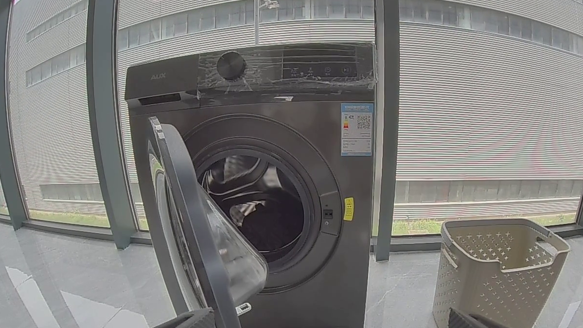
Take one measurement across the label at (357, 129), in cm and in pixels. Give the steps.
Real size ≈ 10.8 cm
Edges: (357, 102), (357, 155)
Size in pixels = 155 − 102 = 53 px
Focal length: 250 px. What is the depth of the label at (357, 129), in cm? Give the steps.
Depth = focal length × real size / size in pixels = 250 × 10.8 / 53 = 50.9 cm
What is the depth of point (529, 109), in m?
1.075
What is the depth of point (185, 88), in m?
0.480
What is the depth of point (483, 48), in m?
1.000
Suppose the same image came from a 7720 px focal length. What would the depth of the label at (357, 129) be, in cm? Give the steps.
Depth = focal length × real size / size in pixels = 7720 × 10.8 / 53 = 1573.1 cm
